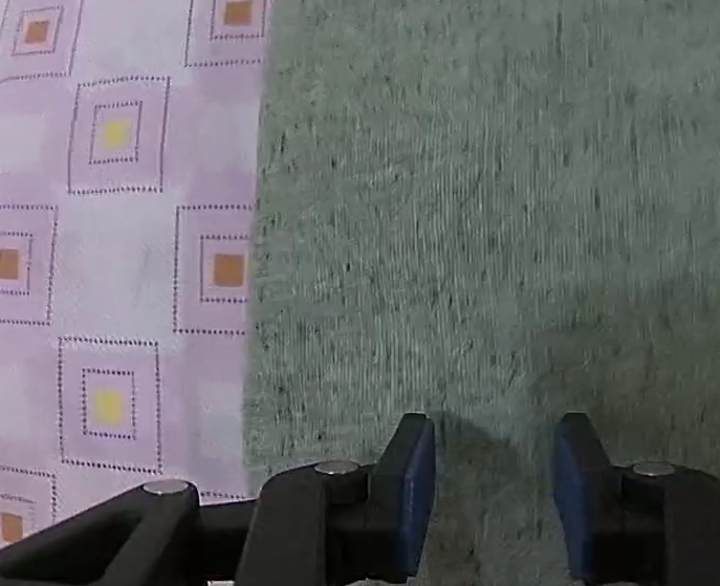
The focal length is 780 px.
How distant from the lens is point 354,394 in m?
0.16

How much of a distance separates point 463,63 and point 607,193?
1.73 inches

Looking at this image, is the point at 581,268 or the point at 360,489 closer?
the point at 360,489

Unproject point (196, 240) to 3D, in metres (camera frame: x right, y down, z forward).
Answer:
(-0.040, -0.012, 0.190)

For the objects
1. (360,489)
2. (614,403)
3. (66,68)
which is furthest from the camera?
(66,68)

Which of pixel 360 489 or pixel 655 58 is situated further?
pixel 655 58

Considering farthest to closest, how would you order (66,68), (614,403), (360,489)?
(66,68), (614,403), (360,489)

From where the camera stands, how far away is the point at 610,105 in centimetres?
16.7

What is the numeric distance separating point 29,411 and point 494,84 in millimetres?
138

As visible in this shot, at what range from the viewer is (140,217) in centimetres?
19.3

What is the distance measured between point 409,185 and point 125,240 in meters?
0.07

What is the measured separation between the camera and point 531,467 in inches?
6.04

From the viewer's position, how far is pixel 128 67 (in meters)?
0.20

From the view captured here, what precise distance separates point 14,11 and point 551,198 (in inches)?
6.49

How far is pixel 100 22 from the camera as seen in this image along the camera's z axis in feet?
0.67

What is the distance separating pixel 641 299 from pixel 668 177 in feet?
0.09

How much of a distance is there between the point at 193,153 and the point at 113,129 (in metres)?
0.03

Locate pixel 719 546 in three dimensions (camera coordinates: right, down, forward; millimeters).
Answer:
(39, 29, 78)

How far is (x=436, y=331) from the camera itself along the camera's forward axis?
0.536 feet

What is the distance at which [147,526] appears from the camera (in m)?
0.09

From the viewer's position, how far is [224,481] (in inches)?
7.03

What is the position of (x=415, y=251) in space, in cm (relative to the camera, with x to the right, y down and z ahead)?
(1.2, -0.9, 16.6)

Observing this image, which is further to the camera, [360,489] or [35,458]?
[35,458]
